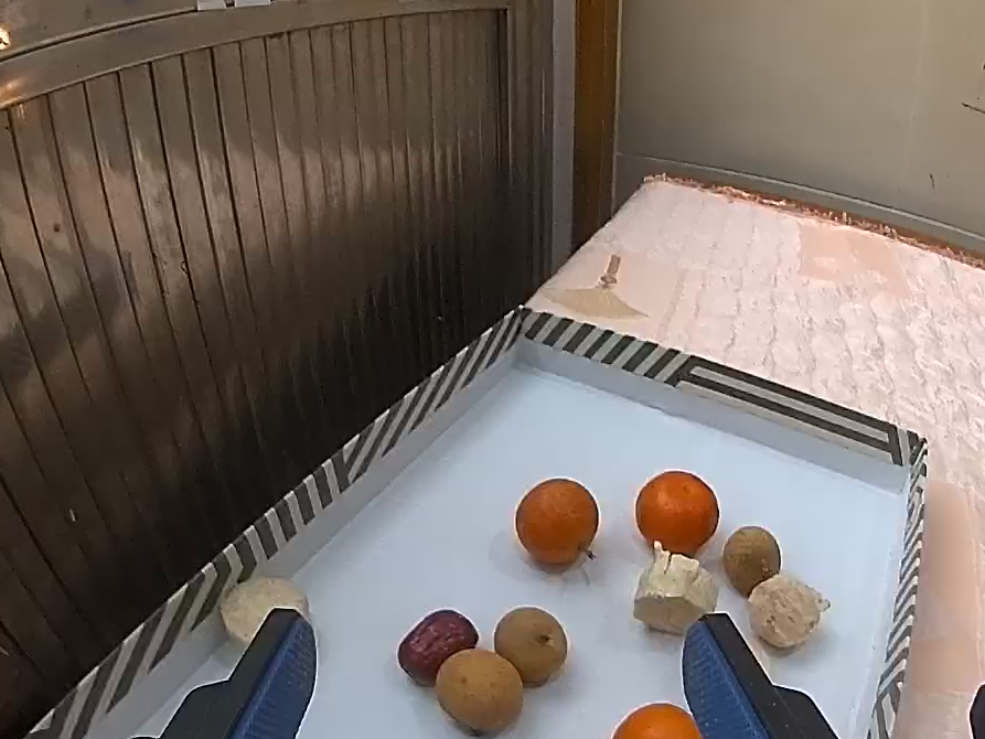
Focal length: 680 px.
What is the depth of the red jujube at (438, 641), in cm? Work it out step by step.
True size ≈ 2.7 cm
Edges: (404, 672), (465, 617)
Size in the image = √((465 - 404)² + (672 - 617)²) = 82 px
Distance from the camera = focal length × true size / size in the image = 680 × 2.7 / 82 = 22.4 cm
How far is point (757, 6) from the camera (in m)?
0.634
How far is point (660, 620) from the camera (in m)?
0.234
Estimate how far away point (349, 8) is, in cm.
37.5
